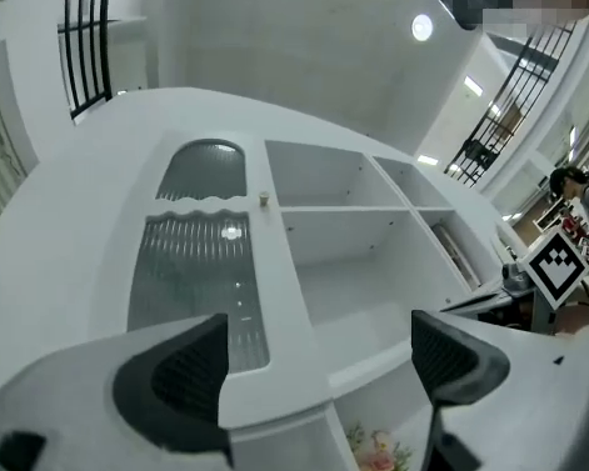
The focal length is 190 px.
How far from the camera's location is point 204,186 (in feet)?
1.21

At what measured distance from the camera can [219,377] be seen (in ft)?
0.33

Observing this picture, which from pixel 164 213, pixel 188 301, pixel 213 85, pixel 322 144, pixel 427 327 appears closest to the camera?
pixel 427 327

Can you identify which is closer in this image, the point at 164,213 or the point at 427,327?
the point at 427,327

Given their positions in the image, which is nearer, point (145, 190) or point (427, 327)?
point (427, 327)

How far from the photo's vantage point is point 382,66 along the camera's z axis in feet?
9.47

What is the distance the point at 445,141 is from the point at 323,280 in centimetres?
623.2

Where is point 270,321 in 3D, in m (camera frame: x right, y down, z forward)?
(-0.032, 0.112, 0.237)

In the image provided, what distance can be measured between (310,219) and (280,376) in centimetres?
30.7

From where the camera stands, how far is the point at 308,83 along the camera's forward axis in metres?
3.39

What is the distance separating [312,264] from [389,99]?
4.85 metres

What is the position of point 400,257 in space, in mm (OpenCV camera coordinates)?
(333, 75, 537)

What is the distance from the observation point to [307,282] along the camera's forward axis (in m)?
0.56

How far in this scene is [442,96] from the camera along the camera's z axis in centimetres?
304.6

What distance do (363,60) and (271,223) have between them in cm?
464.9

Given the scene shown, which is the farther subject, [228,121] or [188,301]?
[228,121]

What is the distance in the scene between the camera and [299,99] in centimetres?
369.5

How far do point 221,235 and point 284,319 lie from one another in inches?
6.55

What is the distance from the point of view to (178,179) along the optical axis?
0.37 m

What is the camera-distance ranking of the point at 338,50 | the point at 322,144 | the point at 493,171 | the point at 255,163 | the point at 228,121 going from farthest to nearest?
the point at 338,50 → the point at 493,171 → the point at 228,121 → the point at 322,144 → the point at 255,163

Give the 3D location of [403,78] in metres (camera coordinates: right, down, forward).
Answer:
(2.338, -3.547, 2.983)

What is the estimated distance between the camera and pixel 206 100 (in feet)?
4.53

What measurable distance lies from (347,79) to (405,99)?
1.52m
